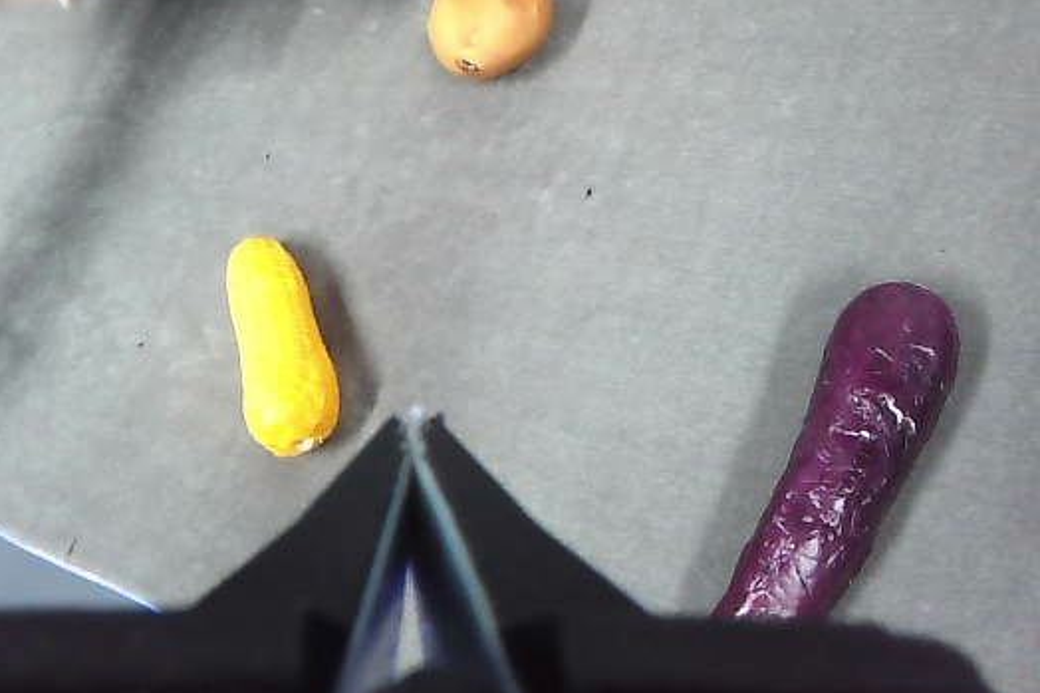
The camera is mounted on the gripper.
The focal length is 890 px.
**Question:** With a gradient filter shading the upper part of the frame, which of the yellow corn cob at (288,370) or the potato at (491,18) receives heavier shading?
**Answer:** The potato.

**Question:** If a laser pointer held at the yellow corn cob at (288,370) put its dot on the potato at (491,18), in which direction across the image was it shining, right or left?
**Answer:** Right.

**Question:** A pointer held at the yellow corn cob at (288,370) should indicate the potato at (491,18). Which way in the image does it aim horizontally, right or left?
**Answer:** Right.

